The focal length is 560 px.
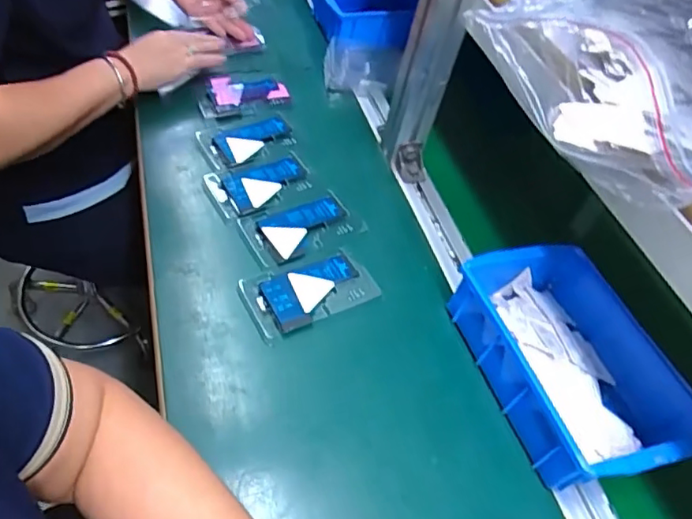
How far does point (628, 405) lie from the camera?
53.8cm

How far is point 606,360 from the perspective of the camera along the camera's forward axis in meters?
0.563

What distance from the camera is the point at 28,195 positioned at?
720 millimetres

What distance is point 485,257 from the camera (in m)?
0.542

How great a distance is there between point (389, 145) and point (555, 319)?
0.901ft

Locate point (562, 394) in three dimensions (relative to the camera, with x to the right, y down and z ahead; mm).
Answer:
(181, 114, 509)

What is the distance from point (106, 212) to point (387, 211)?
0.402m

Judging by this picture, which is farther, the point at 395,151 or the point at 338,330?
the point at 395,151

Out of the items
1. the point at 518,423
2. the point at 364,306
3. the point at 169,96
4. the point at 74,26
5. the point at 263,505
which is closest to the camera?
the point at 263,505

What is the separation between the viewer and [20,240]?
30.05 inches

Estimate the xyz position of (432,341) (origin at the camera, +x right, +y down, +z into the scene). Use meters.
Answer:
(0.079, 0.076, 0.549)

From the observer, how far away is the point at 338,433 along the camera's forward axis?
0.474 m

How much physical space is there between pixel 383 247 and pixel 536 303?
6.21 inches

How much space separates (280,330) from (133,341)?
77.5 centimetres

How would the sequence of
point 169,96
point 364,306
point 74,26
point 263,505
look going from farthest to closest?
point 169,96, point 74,26, point 364,306, point 263,505

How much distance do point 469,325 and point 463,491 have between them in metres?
0.147

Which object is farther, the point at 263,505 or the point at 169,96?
the point at 169,96

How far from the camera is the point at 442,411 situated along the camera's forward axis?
1.663 feet

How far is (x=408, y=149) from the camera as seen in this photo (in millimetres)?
681

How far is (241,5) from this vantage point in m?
0.786

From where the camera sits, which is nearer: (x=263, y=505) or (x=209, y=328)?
(x=263, y=505)

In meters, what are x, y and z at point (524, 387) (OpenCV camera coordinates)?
(0.142, 0.104, 0.484)

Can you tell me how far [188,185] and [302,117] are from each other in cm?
19.8
